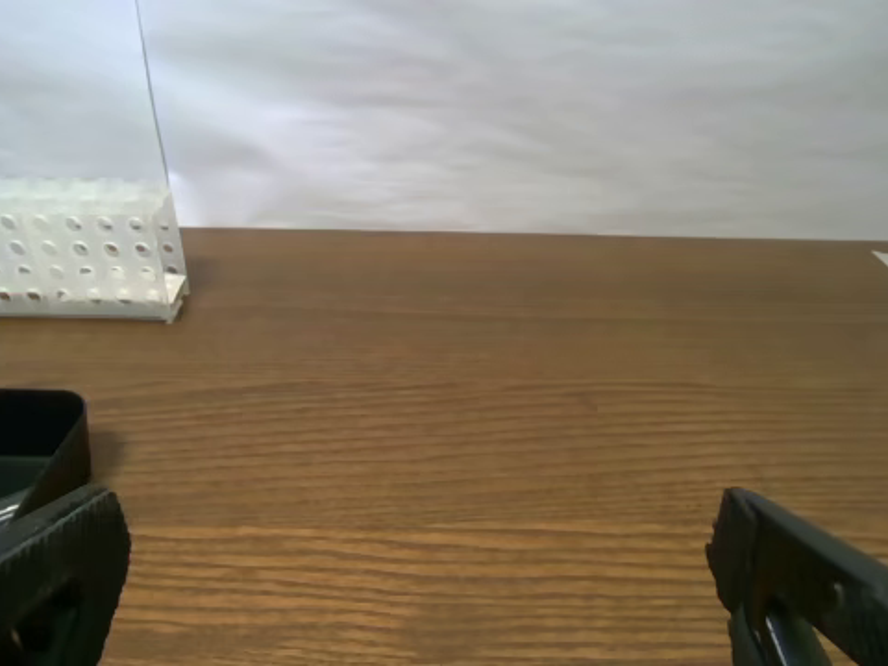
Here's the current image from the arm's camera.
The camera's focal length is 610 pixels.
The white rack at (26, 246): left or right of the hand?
left

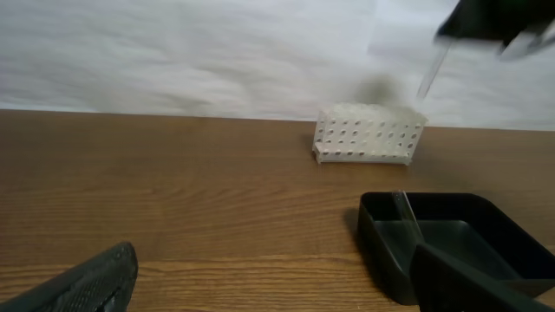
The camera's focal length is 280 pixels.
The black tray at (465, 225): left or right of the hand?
right

